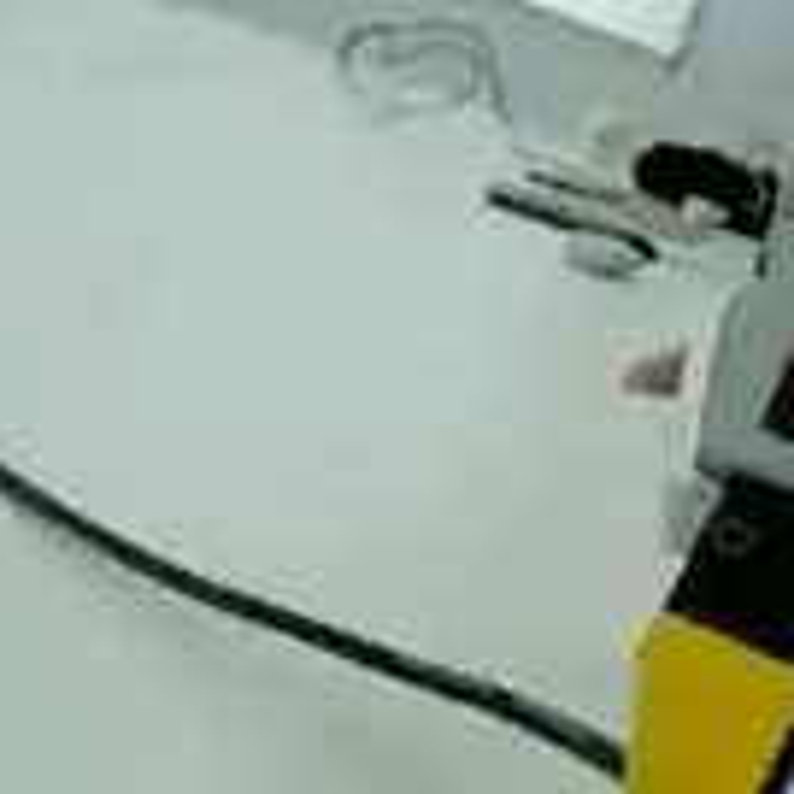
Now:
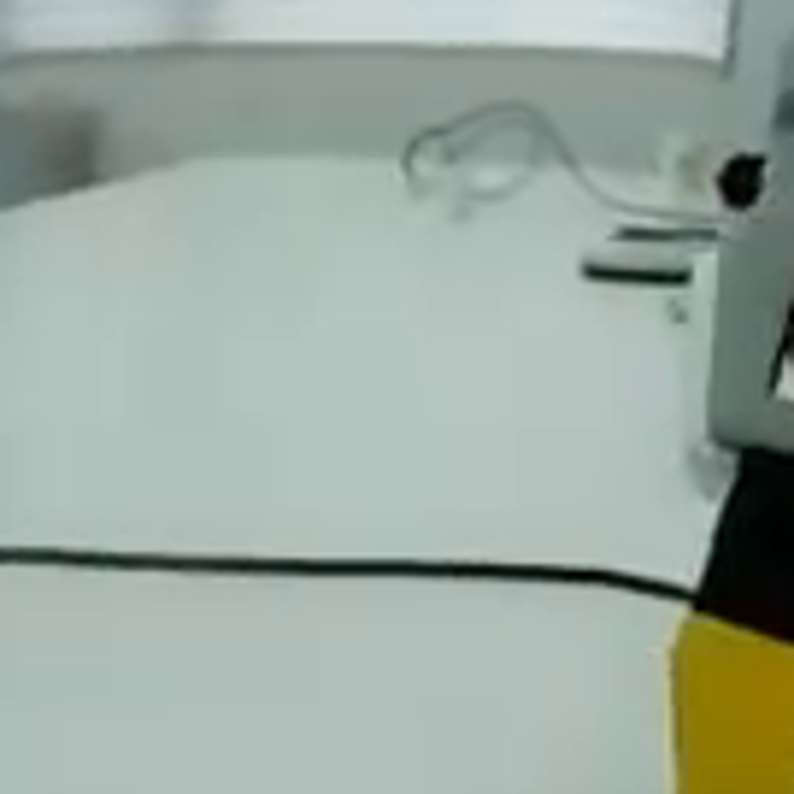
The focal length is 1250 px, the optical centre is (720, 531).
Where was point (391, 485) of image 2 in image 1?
[263, 313]
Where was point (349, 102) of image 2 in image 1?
out of view
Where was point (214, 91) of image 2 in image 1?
out of view
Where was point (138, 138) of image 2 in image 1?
out of view
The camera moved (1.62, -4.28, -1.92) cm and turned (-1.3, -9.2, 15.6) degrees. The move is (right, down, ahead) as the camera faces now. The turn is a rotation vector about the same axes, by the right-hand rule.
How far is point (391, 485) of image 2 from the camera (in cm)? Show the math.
In image 1: (263, 313)
Lens distortion: too large to triangulate
Depth ≈ 60.2 cm
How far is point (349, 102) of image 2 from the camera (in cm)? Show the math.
In image 1: out of view, so can't triangulate
Depth ≈ 236.6 cm
